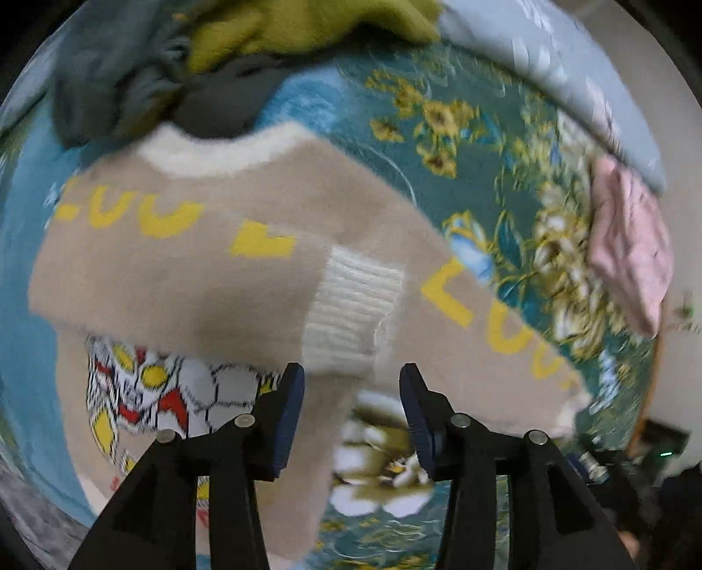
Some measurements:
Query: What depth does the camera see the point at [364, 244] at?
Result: 18.9 cm.
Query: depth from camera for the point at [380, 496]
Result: 20.9 cm.
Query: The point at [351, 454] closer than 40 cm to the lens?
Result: Yep.
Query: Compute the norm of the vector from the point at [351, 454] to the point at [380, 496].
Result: 6.8 cm.
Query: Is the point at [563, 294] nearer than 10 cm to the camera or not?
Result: Nope.
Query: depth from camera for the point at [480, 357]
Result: 21.3 cm.
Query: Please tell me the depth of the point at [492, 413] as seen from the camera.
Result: 21.3 cm.
